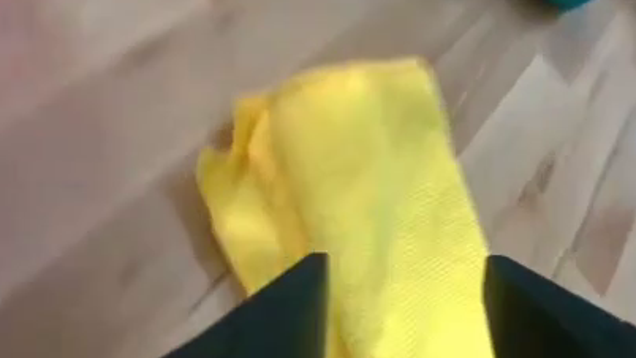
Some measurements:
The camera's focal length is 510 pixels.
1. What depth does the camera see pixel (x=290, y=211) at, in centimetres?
~20.2 centimetres
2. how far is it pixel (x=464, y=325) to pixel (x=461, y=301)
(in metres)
~0.010 metres
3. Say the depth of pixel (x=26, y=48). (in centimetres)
~19.0 centimetres
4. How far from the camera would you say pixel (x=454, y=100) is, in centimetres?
~28.5 centimetres
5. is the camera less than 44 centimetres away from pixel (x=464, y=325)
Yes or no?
Yes
